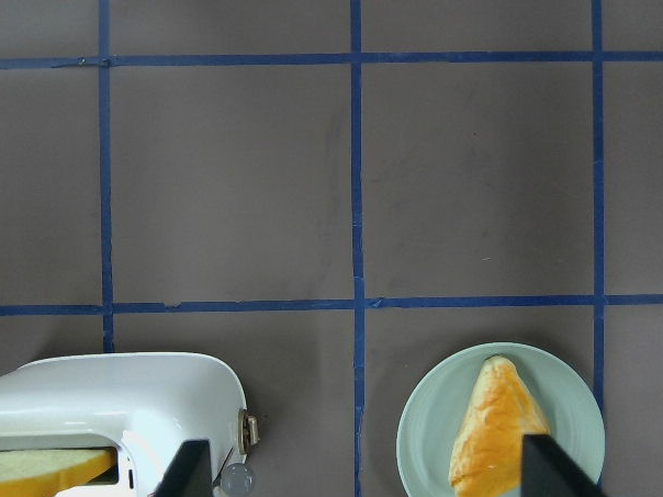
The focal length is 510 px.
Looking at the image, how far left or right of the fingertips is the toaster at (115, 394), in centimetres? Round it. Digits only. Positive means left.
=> +16
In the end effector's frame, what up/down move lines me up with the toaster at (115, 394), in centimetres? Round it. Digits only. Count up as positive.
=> -5
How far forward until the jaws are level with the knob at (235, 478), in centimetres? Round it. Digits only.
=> 19
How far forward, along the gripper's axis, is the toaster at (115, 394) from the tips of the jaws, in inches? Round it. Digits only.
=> 8
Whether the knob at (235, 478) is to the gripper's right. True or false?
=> false
